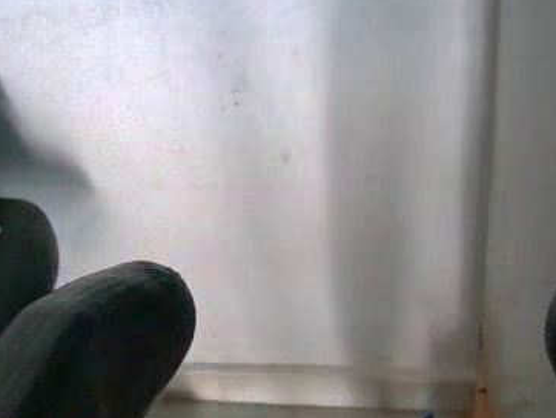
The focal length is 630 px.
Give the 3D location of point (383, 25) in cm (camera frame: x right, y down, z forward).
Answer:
(9.9, -17.0, 59.5)

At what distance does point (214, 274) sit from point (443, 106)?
1.215ft

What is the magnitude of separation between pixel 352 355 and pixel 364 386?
0.06 m

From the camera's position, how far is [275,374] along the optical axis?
92.0 cm

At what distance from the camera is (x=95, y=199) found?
2.590 feet

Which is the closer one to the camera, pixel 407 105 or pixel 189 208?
pixel 407 105

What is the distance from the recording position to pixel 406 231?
733mm

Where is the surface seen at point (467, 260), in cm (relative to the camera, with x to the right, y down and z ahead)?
(22.8, 6.2, 74.0)

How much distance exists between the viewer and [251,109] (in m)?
0.68

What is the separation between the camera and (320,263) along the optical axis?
0.79m

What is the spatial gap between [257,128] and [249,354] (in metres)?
0.37

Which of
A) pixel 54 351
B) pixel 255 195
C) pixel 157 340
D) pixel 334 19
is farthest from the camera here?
pixel 255 195

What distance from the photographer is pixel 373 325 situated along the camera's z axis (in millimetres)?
830

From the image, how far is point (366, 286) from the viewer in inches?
31.28

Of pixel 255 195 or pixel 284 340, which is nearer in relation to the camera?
pixel 255 195

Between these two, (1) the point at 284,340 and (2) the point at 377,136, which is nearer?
(2) the point at 377,136

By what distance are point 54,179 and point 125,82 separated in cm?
17.6

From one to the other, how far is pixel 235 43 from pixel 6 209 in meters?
0.29

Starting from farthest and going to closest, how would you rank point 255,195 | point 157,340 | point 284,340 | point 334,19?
point 284,340, point 255,195, point 334,19, point 157,340

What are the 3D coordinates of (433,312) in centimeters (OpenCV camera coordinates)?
(20.3, 13.5, 80.0)

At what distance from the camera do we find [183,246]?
0.81 m

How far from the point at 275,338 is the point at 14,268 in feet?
1.26

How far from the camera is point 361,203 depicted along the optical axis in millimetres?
722
